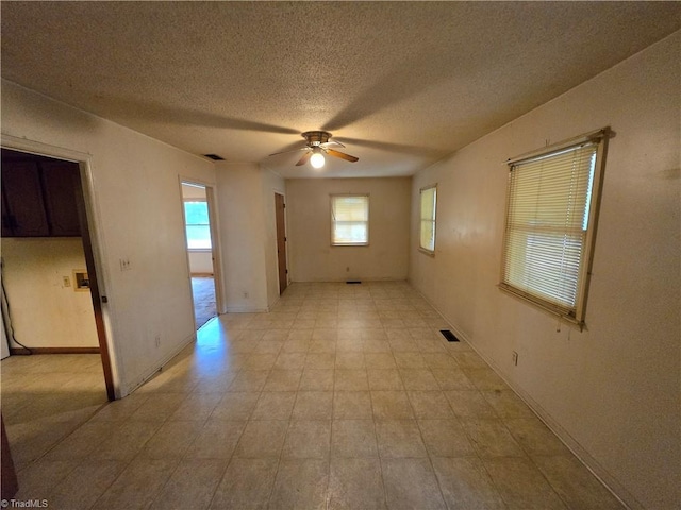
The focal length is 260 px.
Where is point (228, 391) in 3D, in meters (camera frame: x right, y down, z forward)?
(-1.00, 1.22, 2.32)

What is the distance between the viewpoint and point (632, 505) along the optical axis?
1337 mm

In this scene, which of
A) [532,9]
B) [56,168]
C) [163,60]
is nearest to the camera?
[532,9]

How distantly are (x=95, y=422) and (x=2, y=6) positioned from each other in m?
2.49

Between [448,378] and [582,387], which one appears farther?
[448,378]

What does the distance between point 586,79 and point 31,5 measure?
8.69 ft

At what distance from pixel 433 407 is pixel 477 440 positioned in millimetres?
365

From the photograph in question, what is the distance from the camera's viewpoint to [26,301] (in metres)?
2.84

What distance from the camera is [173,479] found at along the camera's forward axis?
154 cm

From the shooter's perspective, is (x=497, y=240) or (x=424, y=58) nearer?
(x=424, y=58)

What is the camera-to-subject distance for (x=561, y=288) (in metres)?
1.78

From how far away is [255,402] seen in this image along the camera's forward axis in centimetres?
218

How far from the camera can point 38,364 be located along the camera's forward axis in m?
2.73

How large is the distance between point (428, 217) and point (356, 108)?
312 centimetres

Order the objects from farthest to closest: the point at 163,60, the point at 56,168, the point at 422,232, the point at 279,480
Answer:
the point at 422,232 > the point at 56,168 > the point at 279,480 > the point at 163,60

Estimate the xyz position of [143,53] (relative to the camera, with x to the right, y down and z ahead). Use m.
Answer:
(-0.94, -0.96, 1.24)

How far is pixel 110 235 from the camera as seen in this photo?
2.12 m

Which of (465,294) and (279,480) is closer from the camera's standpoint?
(279,480)

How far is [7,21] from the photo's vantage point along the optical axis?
1.02 metres

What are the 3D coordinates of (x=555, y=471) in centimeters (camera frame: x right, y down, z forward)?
(129, 130, 156)

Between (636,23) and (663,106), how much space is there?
0.40 m

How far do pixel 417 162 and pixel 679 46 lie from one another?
2939mm

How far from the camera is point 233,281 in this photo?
4145 mm
